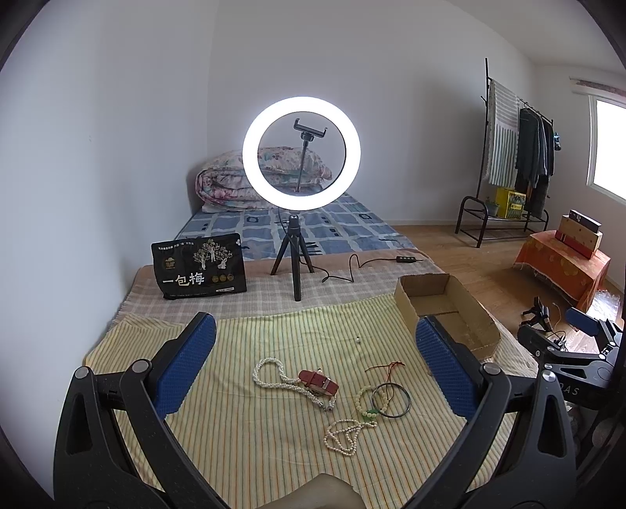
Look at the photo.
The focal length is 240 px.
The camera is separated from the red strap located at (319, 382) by 31.2 cm.
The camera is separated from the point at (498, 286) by 116.3 cm.
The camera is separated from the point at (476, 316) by 44.3 cm.
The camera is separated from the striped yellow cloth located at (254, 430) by 26.9 cm.
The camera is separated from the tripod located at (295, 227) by 57.9 cm.
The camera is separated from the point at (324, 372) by 38.0 cm.
